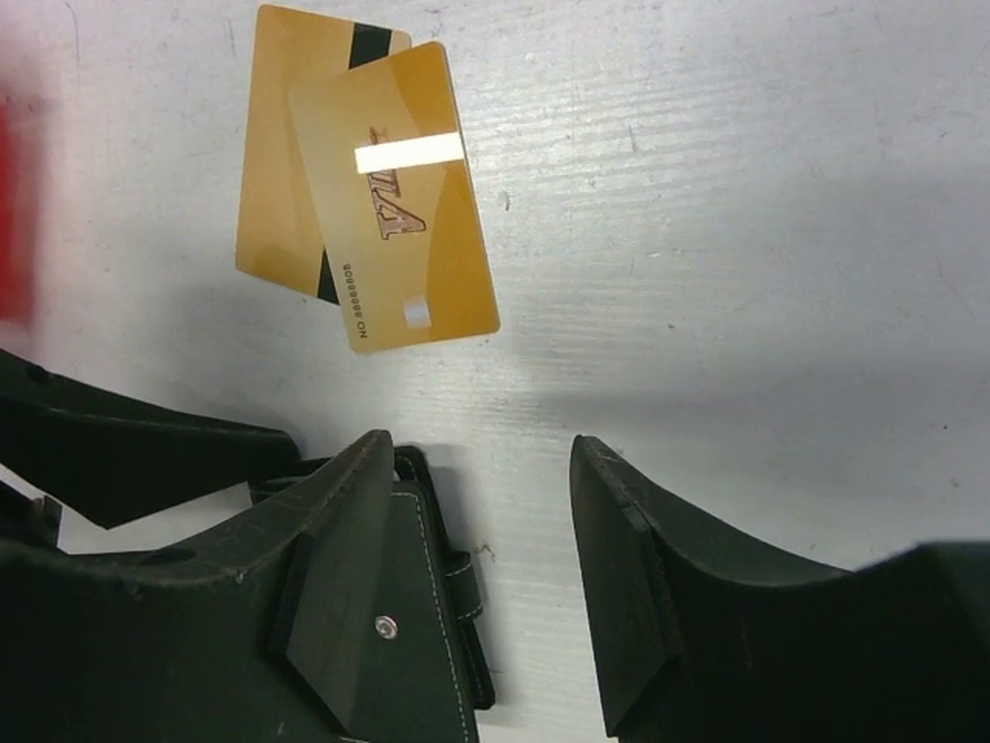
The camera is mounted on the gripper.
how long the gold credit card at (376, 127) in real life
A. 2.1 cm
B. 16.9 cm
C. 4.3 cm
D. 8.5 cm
D
